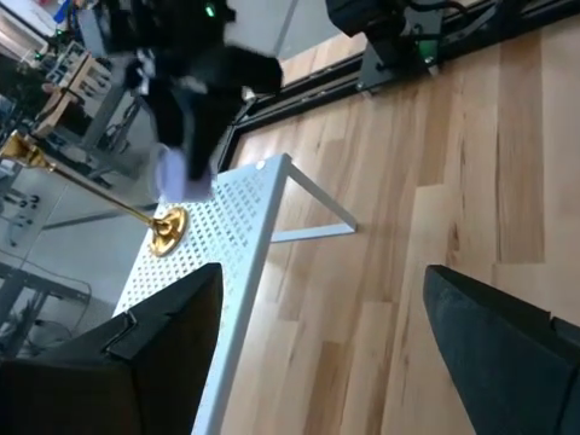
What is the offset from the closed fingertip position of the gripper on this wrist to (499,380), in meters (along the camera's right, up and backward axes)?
(0.031, -0.011, 0.035)

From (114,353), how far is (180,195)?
11.58 inches

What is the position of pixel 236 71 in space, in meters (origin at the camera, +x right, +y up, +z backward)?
(-0.038, 0.102, -0.275)

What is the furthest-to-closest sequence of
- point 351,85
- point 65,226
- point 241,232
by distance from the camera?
1. point 65,226
2. point 351,85
3. point 241,232

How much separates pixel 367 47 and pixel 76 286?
346.6 cm

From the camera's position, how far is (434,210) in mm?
444

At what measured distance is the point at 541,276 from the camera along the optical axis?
342mm

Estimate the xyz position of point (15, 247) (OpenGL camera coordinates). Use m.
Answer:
(-3.417, -0.368, -4.802)

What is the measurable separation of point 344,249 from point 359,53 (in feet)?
1.19

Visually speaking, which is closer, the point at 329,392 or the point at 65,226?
the point at 329,392

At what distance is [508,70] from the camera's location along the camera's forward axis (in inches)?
18.59

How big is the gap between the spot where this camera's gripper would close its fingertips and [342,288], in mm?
374

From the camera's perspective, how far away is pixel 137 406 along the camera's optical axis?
0.197 ft

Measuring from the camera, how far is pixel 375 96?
2.004 feet

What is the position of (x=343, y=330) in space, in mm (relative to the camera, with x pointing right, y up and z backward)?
(61, -128, -444)

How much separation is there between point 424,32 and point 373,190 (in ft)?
0.80

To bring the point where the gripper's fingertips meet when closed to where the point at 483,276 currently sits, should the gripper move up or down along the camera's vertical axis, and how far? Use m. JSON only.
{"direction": "down", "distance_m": 0.036}

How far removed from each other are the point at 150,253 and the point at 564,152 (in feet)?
1.55

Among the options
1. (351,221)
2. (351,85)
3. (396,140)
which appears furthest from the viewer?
(351,85)

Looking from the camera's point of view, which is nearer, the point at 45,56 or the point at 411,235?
the point at 411,235

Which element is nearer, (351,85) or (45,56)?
(351,85)

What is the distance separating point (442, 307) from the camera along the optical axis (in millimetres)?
96

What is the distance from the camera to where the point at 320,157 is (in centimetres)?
62.4

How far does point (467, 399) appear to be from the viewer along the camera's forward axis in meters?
0.09

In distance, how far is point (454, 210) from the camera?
0.43 metres

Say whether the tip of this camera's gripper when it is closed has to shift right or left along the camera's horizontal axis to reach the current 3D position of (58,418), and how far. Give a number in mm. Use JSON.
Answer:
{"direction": "left", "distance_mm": 35}

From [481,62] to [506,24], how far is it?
4.9cm
